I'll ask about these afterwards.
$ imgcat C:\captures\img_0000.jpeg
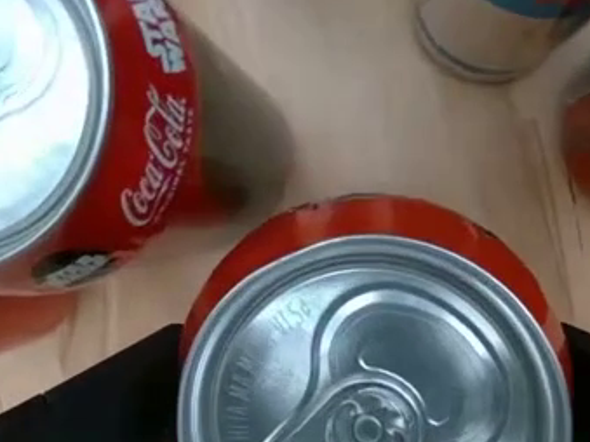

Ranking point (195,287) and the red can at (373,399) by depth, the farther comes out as point (195,287).
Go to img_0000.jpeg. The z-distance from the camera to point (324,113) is 19.5 centimetres.
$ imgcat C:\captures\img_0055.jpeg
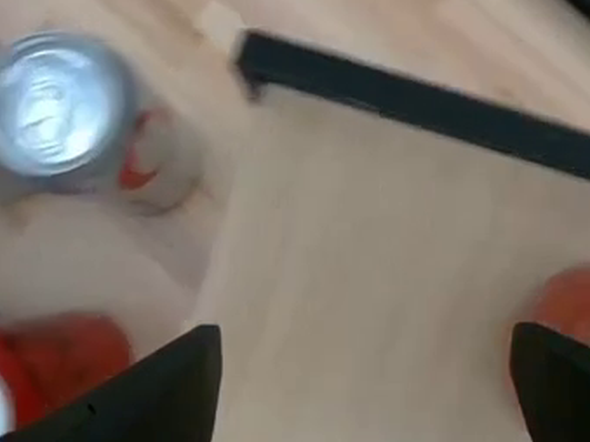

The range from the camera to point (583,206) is 17.8 centimetres.
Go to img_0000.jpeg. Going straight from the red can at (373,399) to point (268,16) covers 15.4 centimetres.
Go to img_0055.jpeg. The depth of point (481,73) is 33.2 centimetres.
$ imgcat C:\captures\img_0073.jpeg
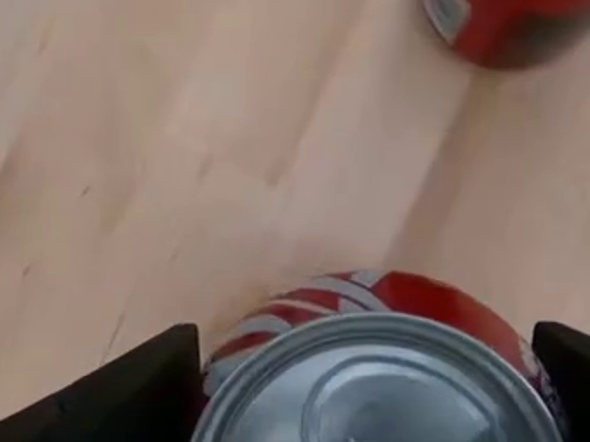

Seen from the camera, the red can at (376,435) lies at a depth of 7.6 centimetres.
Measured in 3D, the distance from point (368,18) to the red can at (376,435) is 16.2 centimetres.
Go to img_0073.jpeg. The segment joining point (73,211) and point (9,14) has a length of 7.2 centimetres.
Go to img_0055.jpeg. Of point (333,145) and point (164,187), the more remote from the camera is point (164,187).
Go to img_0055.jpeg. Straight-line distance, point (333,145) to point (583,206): 8.3 centimetres.
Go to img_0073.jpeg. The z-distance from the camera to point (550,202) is 19.8 centimetres.
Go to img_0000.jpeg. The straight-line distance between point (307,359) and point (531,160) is 13.7 centimetres.
